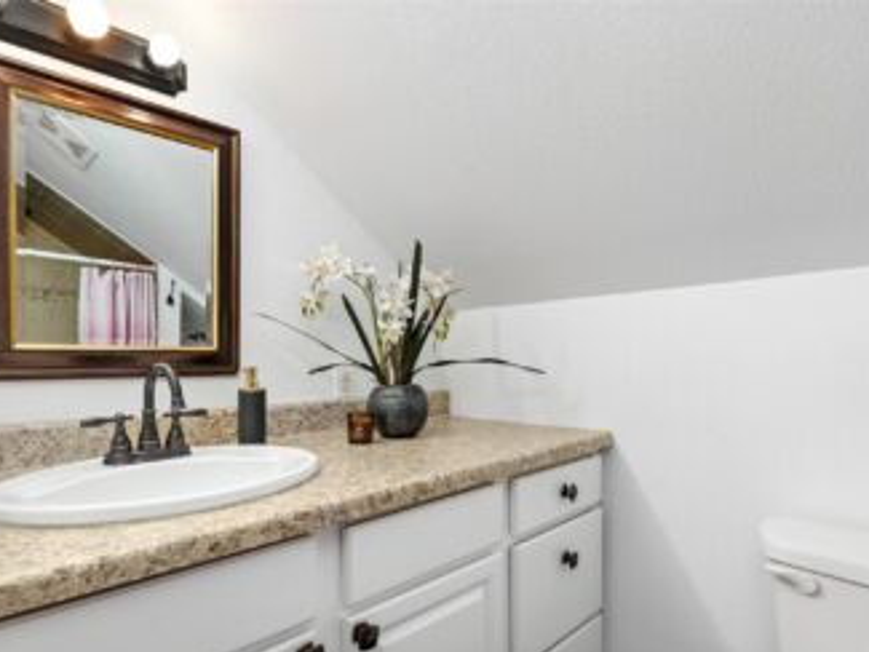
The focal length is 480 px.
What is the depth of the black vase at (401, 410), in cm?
126.4
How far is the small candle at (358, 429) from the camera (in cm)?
116.8
